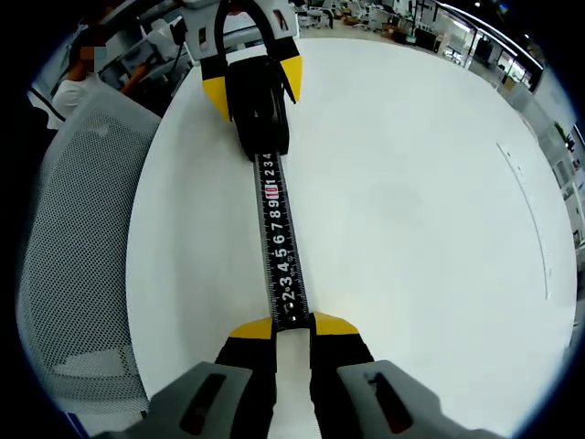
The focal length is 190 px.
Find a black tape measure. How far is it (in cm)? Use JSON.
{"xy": [289, 306], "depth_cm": 11.7}
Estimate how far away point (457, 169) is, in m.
0.159
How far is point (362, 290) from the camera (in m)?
0.129
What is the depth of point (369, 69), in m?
0.241
